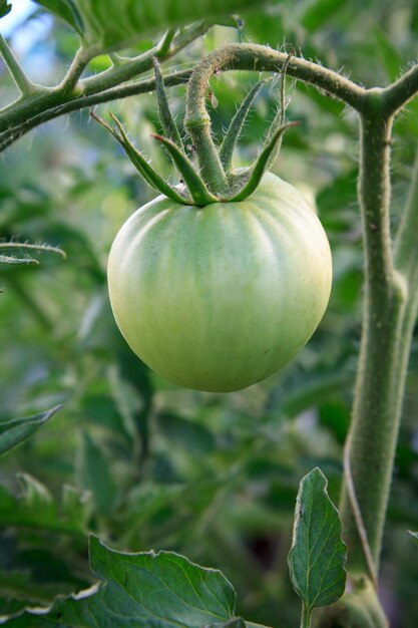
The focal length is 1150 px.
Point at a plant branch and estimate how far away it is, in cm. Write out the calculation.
Pixel: (377, 346)
Edge pixels: (365, 571), (381, 101)
Size in pixels = √((381 − 365)² + (571 − 101)²) = 470 px
Physical size ≈ 16.9 cm
Depth = focal length × physical size ÷ size in pixels = 1150 × 16.9 ÷ 470 = 41.4 cm
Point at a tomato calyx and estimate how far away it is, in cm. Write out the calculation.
Pixel: (215, 163)
Edge pixels: (128, 157), (279, 146)
Size in pixels = √((279 − 128)² + (157 − 146)²) = 151 px
Physical size ≈ 4.4 cm
Depth = focal length × physical size ÷ size in pixels = 1150 × 4.4 ÷ 151 = 33.5 cm
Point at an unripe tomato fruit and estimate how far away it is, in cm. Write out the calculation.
Pixel: (221, 286)
Edge pixels: (116, 320), (329, 250)
Size in pixels = √((329 − 116)² + (320 − 250)²) = 224 px
Physical size ≈ 6.4 cm
Depth = focal length × physical size ÷ size in pixels = 1150 × 6.4 ÷ 224 = 32.9 cm
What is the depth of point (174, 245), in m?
0.33
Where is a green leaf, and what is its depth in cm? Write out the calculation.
Pixel: (317, 545)
Edge pixels: (314, 468), (319, 605)
Size in pixels = √((319 − 314)² + (605 − 468)²) = 137 px
Physical size ≈ 4.0 cm
Depth = focal length × physical size ÷ size in pixels = 1150 × 4.0 ÷ 137 = 33.6 cm
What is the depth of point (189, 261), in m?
0.32
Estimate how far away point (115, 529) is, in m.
0.51
